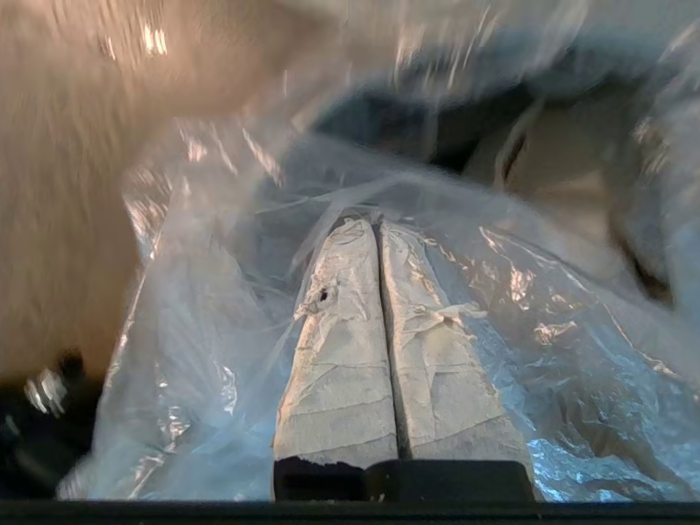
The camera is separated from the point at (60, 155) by 0.52 m.
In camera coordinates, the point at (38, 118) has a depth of 0.51 m.
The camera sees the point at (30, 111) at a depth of 0.51 m.
